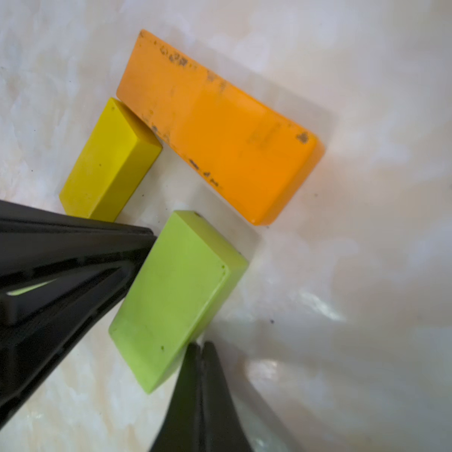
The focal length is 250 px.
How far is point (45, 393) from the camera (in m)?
0.169
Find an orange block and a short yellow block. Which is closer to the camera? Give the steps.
Orange block: pixel (254, 154), depth ≈ 7.5 cm
Short yellow block: pixel (121, 149), depth ≈ 10.9 cm
Comparison: 7.5 < 10.9
Answer: orange block
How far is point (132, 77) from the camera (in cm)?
10.7
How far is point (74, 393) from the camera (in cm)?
15.0
